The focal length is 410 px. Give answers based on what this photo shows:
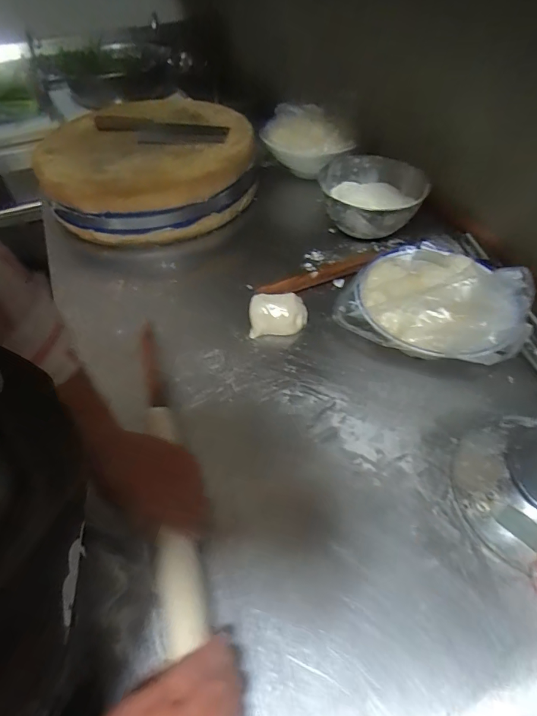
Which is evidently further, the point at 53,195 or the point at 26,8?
the point at 26,8

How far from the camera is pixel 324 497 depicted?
48.4cm

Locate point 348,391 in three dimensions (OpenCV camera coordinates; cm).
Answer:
(11.4, 4.8, 58.4)

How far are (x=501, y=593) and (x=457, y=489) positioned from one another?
0.353 ft

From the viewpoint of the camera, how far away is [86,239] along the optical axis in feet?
2.768

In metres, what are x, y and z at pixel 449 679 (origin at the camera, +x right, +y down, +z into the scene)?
(0.165, 0.293, 0.372)

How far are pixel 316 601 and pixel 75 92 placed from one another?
1.484 metres

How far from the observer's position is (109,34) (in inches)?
52.38

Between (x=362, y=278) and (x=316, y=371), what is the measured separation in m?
0.151

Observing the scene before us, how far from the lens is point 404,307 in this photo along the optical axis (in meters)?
0.530

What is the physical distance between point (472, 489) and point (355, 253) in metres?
0.477

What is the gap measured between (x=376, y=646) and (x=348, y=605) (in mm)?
41

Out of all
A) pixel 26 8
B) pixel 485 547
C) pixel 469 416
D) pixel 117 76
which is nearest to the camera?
pixel 485 547

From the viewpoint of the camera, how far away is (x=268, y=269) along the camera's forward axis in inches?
30.73

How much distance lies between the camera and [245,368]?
2.017 ft

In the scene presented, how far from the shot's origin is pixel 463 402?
0.561 meters

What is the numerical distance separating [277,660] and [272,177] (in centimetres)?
97.9

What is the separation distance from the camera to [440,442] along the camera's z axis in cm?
52.5

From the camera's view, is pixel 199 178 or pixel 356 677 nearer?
pixel 356 677

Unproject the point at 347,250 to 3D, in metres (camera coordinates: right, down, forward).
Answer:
(0.153, -0.210, 0.795)

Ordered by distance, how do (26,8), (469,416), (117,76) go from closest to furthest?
(469,416), (117,76), (26,8)

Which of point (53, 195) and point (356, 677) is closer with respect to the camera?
point (356, 677)

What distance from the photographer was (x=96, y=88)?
1191 mm
